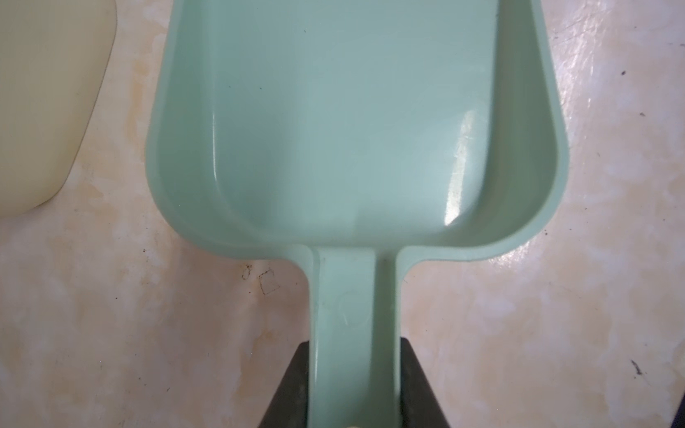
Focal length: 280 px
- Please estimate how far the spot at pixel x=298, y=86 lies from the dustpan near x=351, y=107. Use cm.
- My estimate is 2.6cm.
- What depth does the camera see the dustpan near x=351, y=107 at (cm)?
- It's about 12.1cm away.
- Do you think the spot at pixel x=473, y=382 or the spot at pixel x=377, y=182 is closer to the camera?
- The spot at pixel x=377, y=182, I think.
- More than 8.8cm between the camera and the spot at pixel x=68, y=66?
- yep
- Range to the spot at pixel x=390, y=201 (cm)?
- I'd estimate 12.0cm.
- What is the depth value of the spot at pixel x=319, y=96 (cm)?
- Maybe 12.3cm.
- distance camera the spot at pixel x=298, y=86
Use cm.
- The depth is 12.4cm.
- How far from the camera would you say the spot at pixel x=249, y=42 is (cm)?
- The spot at pixel x=249, y=42 sits about 12.5cm away.
